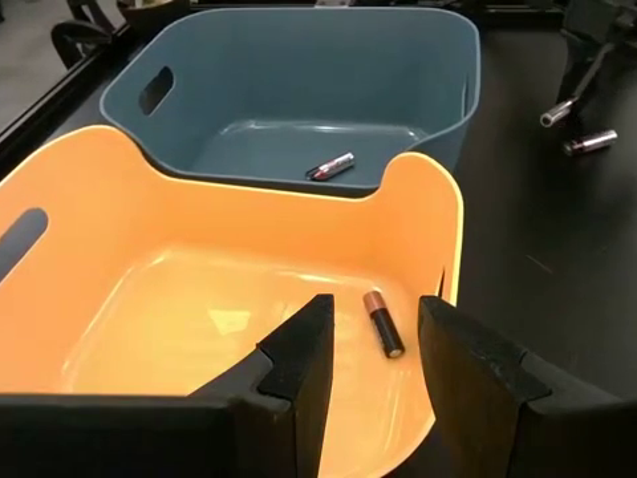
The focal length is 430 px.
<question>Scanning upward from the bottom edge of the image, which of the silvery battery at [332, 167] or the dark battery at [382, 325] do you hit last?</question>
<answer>the silvery battery</answer>
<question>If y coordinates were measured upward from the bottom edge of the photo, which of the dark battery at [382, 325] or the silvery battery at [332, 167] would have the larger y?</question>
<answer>the silvery battery</answer>
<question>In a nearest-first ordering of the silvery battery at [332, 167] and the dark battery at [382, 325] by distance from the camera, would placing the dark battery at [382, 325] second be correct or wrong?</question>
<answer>wrong</answer>
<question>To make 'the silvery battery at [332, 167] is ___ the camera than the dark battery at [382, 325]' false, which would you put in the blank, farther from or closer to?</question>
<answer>closer to</answer>
